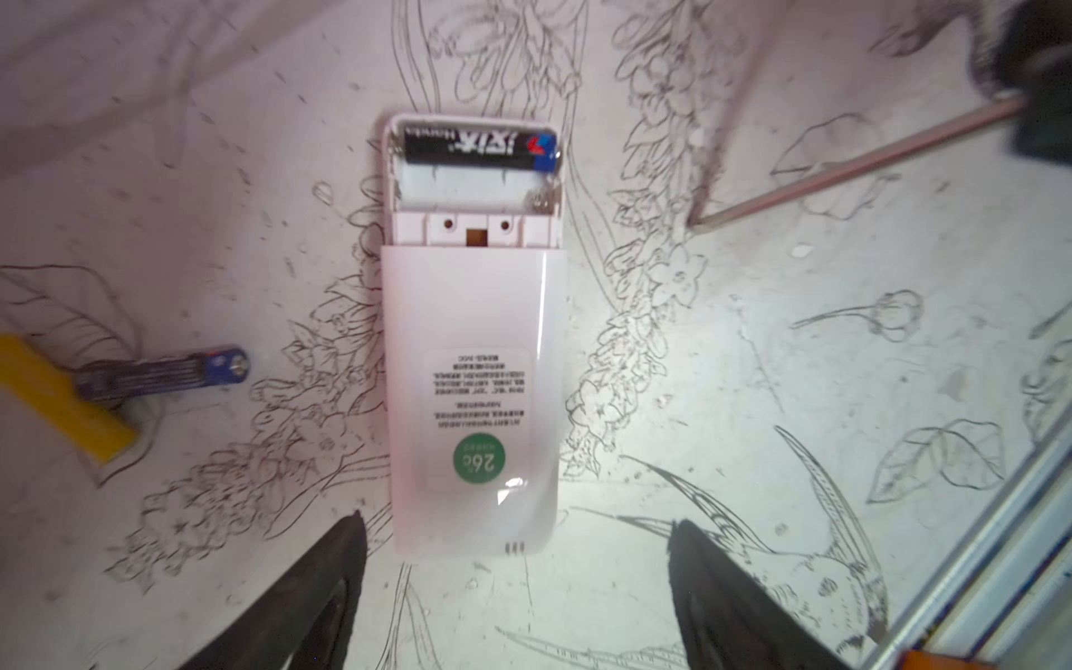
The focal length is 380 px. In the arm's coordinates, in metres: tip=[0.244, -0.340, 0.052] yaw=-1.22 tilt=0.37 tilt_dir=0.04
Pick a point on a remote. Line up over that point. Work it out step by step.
Remote: pixel (473, 371)
Going straight down, the gripper lands at: (502, 491)
Offset right in the image ~ -0.009 m
Offset up in the image ~ 0.036 m
Image right, in the arm's axes = (cos(yaw), sin(yaw)) = (cos(-1.22), sin(-1.22)) = (0.344, -0.939)
Image up, in the arm's axes = (-sin(yaw), cos(yaw)) = (0.939, 0.344)
Move = offset right * image right + offset up * image up = -0.009 * (0.344, -0.939) + 0.036 * (0.939, 0.344) = (0.031, 0.021) m
Target = tip + move = (0.244, -0.340) + (0.031, 0.021) = (0.275, -0.319) m
Length of the move = sqrt(0.031**2 + 0.021**2) = 0.037 m
Lined up already (within 0.02 m)? 0.037 >= 0.02, so no
